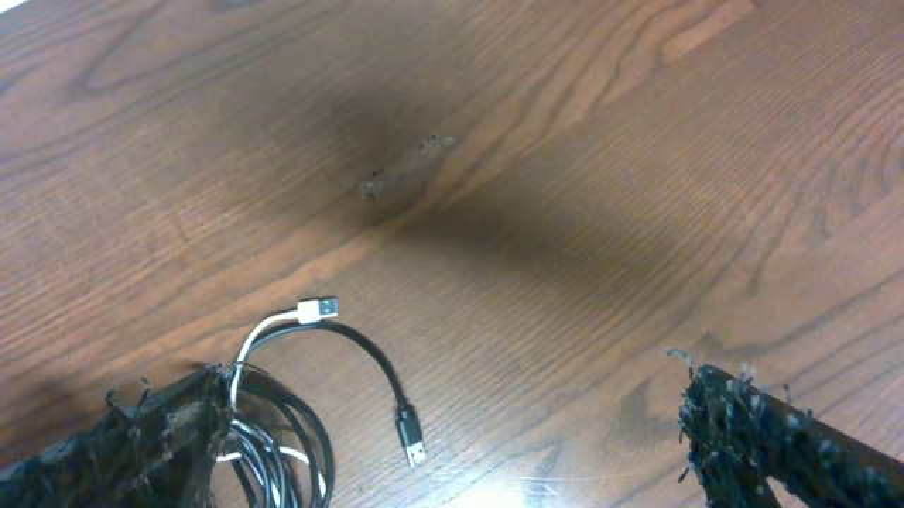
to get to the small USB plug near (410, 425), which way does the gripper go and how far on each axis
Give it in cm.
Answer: 2.6 centimetres left, 16.1 centimetres down and 15.8 centimetres forward, relative to the hand.
